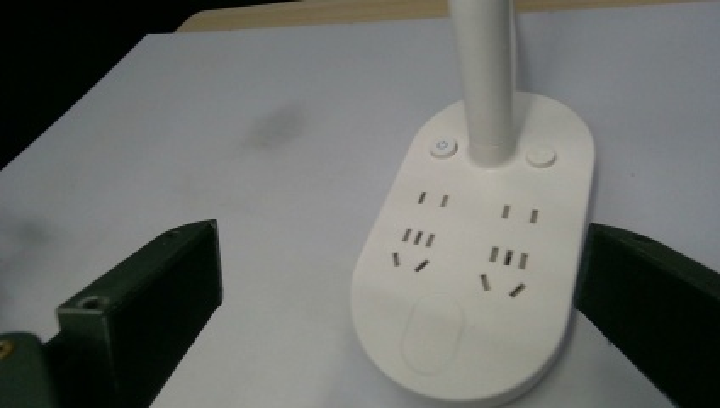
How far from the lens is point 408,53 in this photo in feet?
1.079

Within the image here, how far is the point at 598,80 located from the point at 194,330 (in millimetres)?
273

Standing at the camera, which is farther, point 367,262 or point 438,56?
point 438,56

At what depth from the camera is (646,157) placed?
0.660 feet

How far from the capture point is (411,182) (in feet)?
0.687

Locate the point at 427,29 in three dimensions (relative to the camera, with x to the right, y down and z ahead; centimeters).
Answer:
(6.2, -16.0, 34.0)

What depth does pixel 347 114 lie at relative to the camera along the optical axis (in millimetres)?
310

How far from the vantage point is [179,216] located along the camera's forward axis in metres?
0.311

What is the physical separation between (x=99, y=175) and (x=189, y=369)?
28.5 centimetres

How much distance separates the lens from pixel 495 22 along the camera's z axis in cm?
13.7

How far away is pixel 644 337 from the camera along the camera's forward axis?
74 mm

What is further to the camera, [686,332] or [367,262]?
[367,262]

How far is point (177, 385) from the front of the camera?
221 millimetres

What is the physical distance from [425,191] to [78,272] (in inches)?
12.14

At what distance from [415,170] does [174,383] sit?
0.193 meters

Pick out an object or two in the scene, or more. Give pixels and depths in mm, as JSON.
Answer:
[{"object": "stem", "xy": [484, 77], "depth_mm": 155}]

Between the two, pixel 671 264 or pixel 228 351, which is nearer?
pixel 671 264

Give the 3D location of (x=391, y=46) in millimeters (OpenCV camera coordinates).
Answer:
(30, -147, 344)
